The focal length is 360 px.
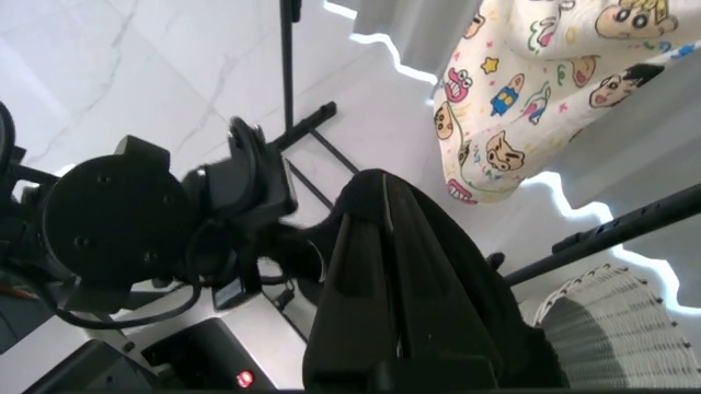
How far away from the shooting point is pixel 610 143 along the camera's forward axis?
97.5cm

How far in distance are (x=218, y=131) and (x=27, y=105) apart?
554mm

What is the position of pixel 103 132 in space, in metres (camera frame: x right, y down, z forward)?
(-0.718, -0.188, 1.045)

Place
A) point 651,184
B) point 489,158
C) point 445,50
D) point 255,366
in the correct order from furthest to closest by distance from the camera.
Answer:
1. point 445,50
2. point 651,184
3. point 255,366
4. point 489,158

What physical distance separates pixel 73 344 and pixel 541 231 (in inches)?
45.75

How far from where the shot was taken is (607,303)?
2.212 ft

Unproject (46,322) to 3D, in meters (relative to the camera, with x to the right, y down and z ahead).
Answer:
(-0.331, 0.139, 0.390)

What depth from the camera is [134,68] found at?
1.154 metres

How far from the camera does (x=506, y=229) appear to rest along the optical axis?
1.100m

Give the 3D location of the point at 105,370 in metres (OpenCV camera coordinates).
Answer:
(-0.271, 0.195, 0.396)

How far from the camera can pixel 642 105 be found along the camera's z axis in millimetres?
869

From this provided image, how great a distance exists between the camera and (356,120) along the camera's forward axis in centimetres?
119.4

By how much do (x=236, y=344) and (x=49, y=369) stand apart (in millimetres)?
312

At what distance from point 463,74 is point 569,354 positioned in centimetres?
66.7

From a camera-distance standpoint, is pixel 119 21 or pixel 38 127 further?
pixel 119 21

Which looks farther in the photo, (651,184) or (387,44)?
(387,44)

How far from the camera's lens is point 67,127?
1035mm

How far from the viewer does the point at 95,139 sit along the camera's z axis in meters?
1.033

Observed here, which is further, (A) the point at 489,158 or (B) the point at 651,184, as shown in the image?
(B) the point at 651,184

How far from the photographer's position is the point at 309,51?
4.213 feet

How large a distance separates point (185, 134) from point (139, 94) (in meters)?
0.210

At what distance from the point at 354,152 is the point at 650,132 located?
0.785 meters

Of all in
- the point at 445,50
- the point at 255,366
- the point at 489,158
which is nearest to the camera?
the point at 489,158
